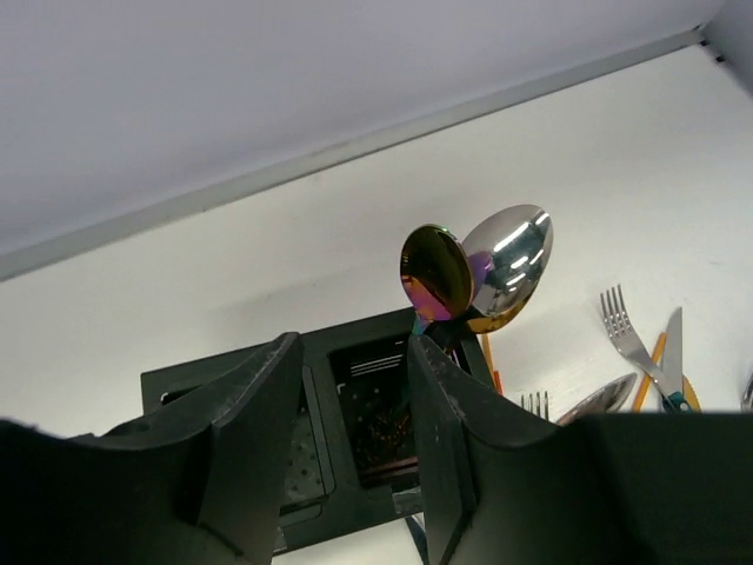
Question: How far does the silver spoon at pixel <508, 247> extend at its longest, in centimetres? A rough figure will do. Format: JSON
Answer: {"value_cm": 6}

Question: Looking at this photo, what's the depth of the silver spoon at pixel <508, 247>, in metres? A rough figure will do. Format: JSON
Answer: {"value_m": 0.22}

